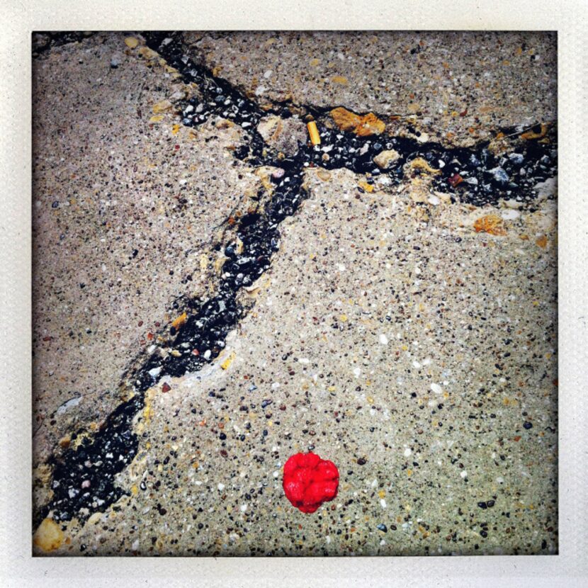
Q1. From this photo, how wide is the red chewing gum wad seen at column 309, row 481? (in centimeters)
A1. 4.3 centimeters wide.

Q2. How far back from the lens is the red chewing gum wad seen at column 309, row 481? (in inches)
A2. Close to 17.7 inches.

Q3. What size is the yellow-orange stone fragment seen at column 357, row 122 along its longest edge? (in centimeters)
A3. About 4.5 centimeters.

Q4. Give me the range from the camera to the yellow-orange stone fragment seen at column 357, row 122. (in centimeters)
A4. Somewhere near 46.2 centimeters.

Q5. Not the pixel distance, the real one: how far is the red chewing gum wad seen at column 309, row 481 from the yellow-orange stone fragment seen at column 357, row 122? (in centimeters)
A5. Somewhere around 28.2 centimeters.

